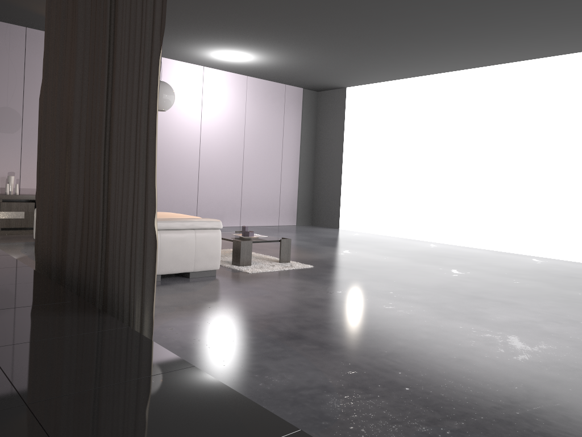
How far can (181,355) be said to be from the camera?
8.45 feet

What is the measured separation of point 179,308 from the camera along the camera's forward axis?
3.51 meters

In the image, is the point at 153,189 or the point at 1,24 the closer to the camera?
the point at 153,189

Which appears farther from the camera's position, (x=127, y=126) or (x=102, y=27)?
(x=102, y=27)

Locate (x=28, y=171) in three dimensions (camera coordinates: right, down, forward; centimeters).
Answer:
(-391, -33, 749)

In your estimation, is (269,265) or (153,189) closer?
(153,189)

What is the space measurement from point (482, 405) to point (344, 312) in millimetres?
1533

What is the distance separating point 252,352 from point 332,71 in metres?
7.34

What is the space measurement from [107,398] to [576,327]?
11.0 ft

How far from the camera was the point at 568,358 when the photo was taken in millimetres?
2855

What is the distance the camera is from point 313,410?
79.8 inches

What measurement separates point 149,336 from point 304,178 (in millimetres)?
9049

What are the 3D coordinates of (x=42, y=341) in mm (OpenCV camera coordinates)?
(-886, 527, 1795)

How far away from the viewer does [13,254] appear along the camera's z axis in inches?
212

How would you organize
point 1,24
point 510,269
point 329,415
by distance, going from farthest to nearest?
point 1,24, point 510,269, point 329,415

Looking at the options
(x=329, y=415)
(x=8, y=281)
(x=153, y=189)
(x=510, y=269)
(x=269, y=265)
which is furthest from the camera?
(x=510, y=269)

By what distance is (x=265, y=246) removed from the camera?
23.6 ft

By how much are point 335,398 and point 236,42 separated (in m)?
6.39

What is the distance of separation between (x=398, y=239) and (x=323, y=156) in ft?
9.41

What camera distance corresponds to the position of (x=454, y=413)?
81.4 inches

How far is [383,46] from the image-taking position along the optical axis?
24.4 feet

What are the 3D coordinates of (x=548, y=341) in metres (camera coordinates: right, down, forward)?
(1.62, 0.93, 3.16)

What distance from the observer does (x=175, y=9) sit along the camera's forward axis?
20.6 feet
